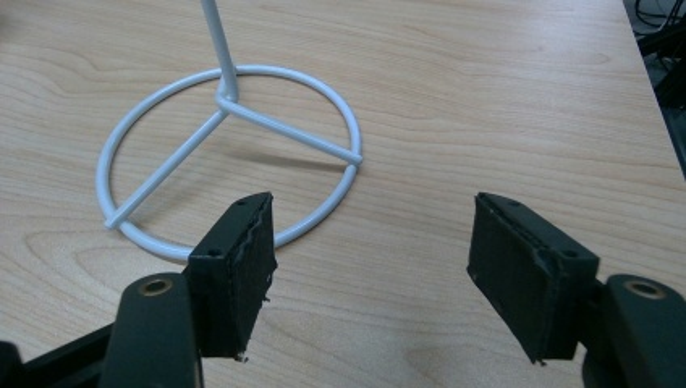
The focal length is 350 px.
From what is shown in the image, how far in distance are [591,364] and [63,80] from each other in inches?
11.78

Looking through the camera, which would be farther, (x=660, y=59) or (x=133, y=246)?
(x=660, y=59)

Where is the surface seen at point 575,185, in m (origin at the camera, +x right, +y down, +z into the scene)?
(0.116, -0.004, 0.173)

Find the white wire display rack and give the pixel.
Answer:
(227,89)

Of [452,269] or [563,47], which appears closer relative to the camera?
[452,269]

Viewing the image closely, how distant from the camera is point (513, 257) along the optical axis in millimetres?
78

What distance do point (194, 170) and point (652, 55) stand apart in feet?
5.368

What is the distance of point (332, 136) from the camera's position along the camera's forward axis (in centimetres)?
19.4

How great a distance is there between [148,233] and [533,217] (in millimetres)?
155

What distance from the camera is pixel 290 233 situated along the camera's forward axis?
154 millimetres

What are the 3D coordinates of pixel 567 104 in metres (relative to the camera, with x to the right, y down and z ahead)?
(0.134, -0.053, 0.208)

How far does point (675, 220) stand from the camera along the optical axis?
0.529 ft

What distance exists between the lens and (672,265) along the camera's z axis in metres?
0.149

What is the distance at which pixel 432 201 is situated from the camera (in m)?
0.168

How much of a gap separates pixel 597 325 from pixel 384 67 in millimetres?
200

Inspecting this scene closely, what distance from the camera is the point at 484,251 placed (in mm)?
92

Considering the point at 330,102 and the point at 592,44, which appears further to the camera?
the point at 592,44

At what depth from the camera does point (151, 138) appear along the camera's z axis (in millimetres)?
195
